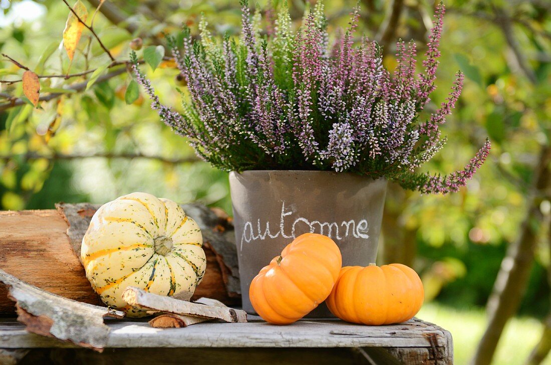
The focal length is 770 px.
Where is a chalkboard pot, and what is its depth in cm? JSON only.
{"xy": [301, 214], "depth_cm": 75.6}
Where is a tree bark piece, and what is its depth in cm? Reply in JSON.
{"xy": [181, 306], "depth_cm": 65.9}
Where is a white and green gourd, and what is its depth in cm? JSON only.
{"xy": [142, 249], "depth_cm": 71.9}
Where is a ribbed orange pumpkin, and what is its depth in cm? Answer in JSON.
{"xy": [376, 294], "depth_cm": 68.3}
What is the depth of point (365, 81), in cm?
74.0
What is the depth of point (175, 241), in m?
0.76
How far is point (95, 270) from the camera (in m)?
0.71
